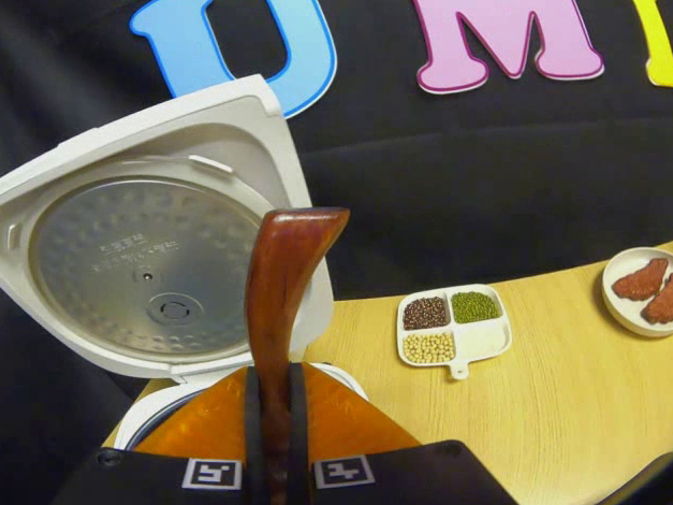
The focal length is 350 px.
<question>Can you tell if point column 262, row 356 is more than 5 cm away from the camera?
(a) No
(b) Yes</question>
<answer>b</answer>
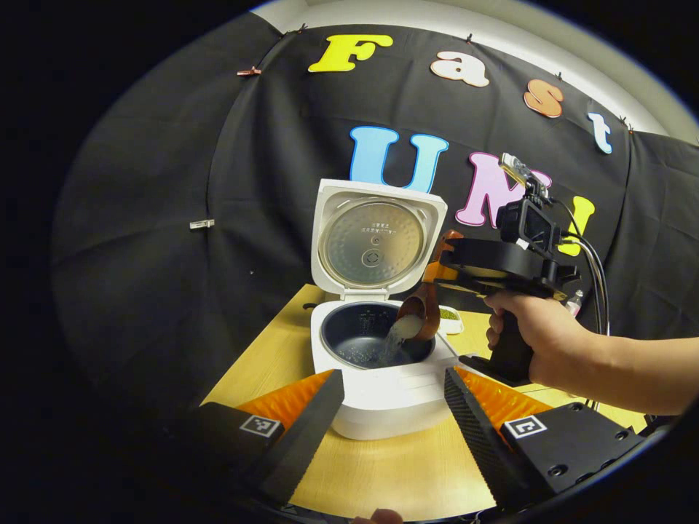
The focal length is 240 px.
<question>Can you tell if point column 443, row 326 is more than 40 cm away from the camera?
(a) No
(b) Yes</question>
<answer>b</answer>
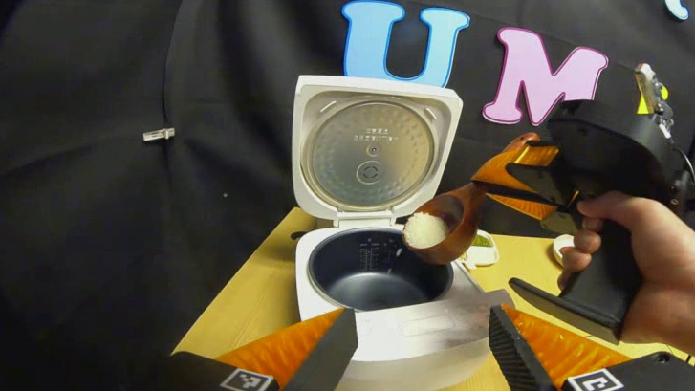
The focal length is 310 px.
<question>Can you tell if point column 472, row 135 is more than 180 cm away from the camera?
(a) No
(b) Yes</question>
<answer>a</answer>
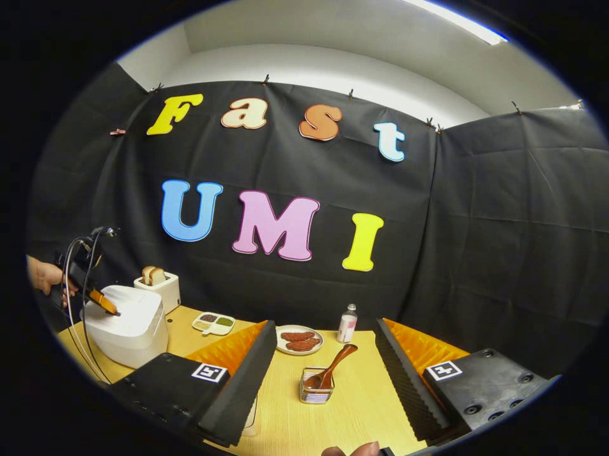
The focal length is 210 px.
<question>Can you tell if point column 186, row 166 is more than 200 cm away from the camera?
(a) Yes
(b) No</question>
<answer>b</answer>
